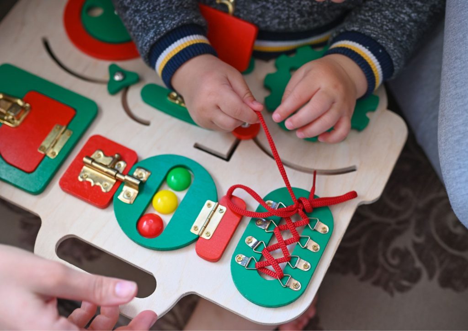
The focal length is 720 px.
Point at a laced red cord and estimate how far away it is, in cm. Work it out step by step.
Position in the image: (283, 212)
Edge pixels: (260, 113), (279, 278)
Apparent size = sqrt((279 - 260)^2 + (278 - 113)^2) = 166 px
Physical size: about 16.3 cm
Depth = focal length * physical size / apparent size = 720 * 16.3 / 166 = 70.7 cm
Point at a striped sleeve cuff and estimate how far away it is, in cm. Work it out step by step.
Position in the image: (178, 50)
Edge pixels: (152, 67), (204, 31)
Apparent size = sqrt((204 - 152)^2 + (67 - 31)^2) = 63 px
Physical size: about 6.6 cm
Depth = focal length * physical size / apparent size = 720 * 6.6 / 63 = 75.4 cm
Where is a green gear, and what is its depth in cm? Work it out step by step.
Position in the image: (285, 77)
Edge pixels: (268, 74), (374, 110)
Apparent size = sqrt((374 - 268)^2 + (110 - 74)^2) = 112 px
Physical size: about 12.3 cm
Depth = focal length * physical size / apparent size = 720 * 12.3 / 112 = 79.1 cm
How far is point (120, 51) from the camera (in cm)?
81.5
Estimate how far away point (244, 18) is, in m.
0.803
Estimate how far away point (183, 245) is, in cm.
70.3
